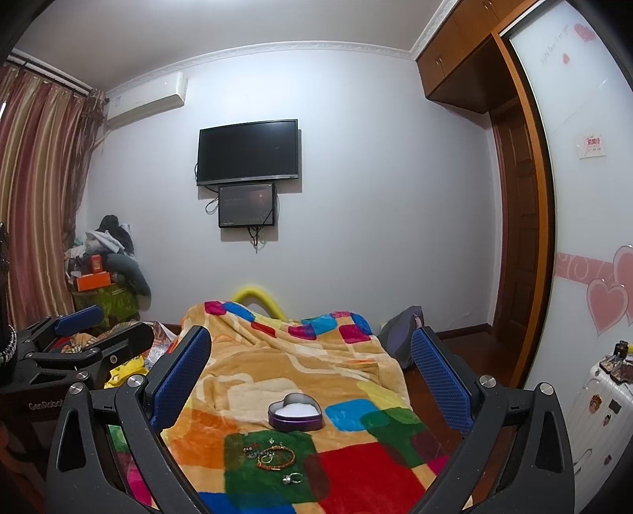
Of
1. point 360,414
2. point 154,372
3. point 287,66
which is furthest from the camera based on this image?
point 287,66

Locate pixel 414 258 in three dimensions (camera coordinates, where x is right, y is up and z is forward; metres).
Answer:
(0.801, 0.025, 1.730)

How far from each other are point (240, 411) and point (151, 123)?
7.345ft

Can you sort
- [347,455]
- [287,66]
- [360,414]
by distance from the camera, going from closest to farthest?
[347,455]
[360,414]
[287,66]

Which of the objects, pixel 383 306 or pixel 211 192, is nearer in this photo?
pixel 211 192

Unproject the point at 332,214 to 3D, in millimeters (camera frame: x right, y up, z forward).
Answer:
(167, 328, 1676)

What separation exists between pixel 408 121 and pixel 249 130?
1.222 meters

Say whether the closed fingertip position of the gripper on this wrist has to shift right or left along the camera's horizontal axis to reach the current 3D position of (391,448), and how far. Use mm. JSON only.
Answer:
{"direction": "right", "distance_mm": 139}

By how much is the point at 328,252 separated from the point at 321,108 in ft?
3.555

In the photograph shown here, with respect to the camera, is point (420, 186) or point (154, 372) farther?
point (420, 186)

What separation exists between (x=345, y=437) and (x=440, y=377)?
0.365m

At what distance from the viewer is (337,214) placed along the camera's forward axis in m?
1.676

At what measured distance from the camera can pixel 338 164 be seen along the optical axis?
5.346ft

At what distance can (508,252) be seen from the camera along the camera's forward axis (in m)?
1.567

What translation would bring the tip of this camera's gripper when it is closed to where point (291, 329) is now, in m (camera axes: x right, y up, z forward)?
(-0.073, -0.257, 0.906)

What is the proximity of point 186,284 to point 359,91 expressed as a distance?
202.8 centimetres

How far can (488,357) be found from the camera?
1418mm

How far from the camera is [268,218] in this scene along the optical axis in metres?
1.600

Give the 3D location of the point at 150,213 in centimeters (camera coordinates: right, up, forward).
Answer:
(-126.5, 38.6, 164.6)

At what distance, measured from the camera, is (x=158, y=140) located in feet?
5.146

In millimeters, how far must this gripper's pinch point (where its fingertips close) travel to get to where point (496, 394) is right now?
98

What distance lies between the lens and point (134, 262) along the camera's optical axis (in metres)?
1.593

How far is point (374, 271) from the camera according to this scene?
1.735 m

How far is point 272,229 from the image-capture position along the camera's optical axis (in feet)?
5.531

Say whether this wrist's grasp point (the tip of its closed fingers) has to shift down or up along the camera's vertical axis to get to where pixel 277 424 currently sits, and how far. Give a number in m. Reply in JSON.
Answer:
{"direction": "down", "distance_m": 0.259}

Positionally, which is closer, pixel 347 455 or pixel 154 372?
pixel 154 372

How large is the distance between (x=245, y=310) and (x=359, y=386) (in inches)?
27.06
